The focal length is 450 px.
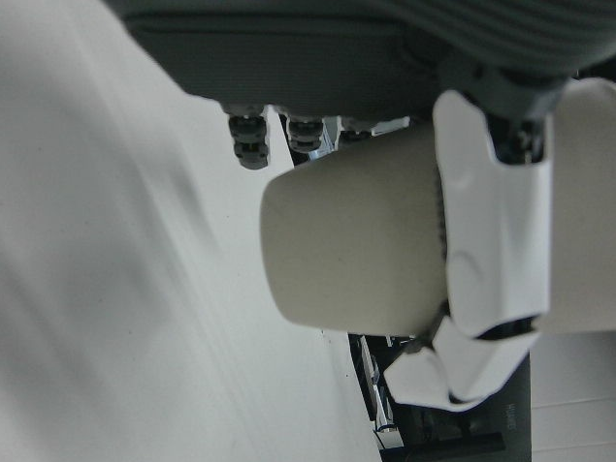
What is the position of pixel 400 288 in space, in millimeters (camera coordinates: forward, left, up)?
(107, -22, -14)

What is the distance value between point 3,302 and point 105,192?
7.6 cm

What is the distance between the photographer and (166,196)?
265 millimetres

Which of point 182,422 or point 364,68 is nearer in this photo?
point 364,68

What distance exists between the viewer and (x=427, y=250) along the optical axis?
0.338ft

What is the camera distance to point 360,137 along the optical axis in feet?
0.472

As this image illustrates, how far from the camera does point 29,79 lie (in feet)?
0.582

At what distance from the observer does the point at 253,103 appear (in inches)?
3.70

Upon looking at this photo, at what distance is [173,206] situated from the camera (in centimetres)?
27.1

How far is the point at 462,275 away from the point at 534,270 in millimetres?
12

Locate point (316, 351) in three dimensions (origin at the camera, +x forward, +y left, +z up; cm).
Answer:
(54.1, -1.1, -14.5)

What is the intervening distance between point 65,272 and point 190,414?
4.39 inches

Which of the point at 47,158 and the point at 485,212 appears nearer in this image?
the point at 485,212

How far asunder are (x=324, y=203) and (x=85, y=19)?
185 mm

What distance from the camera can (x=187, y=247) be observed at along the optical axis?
27.8cm

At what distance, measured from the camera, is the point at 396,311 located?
11.0 centimetres

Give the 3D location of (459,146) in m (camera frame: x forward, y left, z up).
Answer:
(0.079, -0.027, 0.015)

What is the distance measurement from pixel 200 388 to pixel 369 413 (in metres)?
0.741

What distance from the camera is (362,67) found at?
0.082 m

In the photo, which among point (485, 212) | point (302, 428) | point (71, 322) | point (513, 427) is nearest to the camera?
point (485, 212)

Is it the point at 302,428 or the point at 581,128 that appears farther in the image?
the point at 302,428

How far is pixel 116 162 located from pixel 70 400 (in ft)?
0.371

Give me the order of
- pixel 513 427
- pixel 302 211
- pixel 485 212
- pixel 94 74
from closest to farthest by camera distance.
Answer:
pixel 485 212
pixel 302 211
pixel 94 74
pixel 513 427
